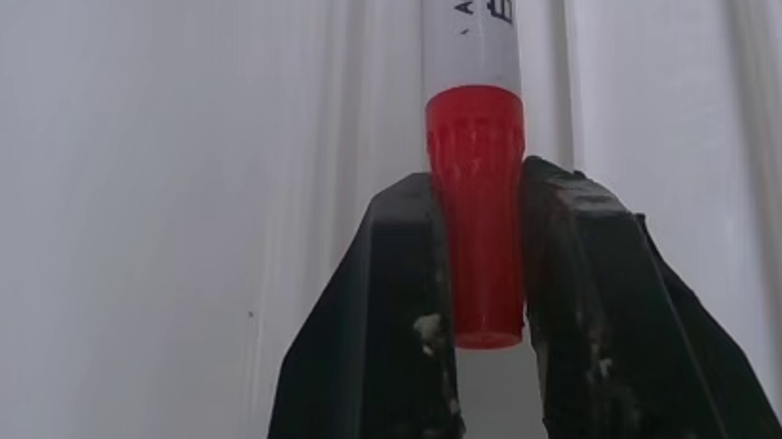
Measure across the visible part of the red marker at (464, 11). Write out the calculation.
Real size ≈ 1.3 cm
Opposite edges: (422, 12), (512, 10)
Apparent size = sqrt((512 - 422)^2 + (12 - 10)^2) = 90 px
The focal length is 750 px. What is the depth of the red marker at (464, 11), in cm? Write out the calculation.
Depth = focal length * real size / apparent size = 750 * 1.3 / 90 = 10.8 cm
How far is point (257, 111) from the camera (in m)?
0.149
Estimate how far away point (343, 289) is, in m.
0.073
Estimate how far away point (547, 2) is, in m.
0.169
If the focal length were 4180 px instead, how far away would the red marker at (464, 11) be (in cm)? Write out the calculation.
Depth = focal length * real size / apparent size = 4180 * 1.3 / 90 = 60.4 cm
